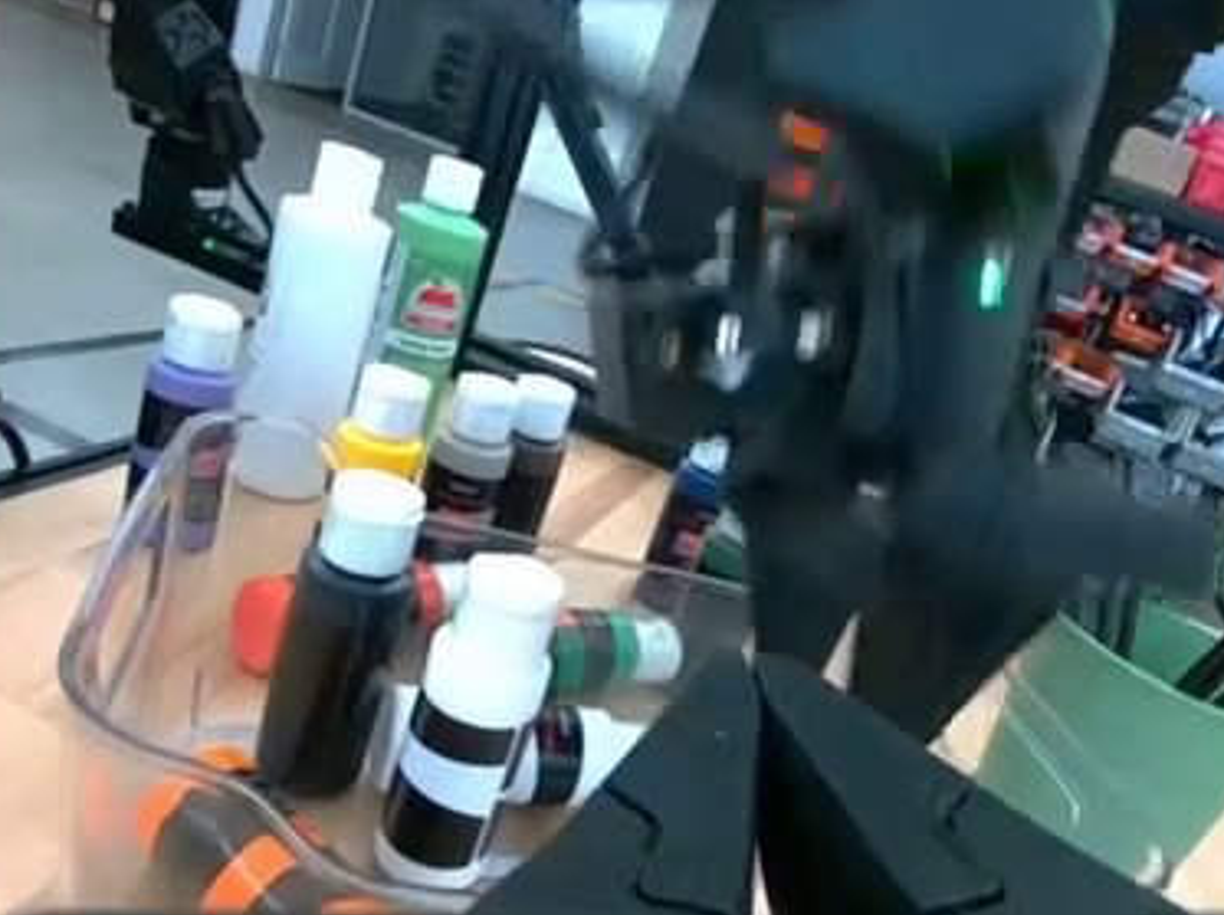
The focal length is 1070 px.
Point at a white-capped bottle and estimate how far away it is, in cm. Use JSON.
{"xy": [326, 260], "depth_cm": 46.7}
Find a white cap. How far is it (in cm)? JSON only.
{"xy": [201, 332], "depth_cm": 40.9}
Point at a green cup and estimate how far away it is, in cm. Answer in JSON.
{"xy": [1120, 759], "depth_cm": 33.3}
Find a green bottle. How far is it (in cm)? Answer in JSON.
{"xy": [434, 264], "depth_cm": 54.9}
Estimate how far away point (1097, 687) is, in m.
0.332
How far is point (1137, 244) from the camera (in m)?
2.023
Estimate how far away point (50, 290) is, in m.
2.975
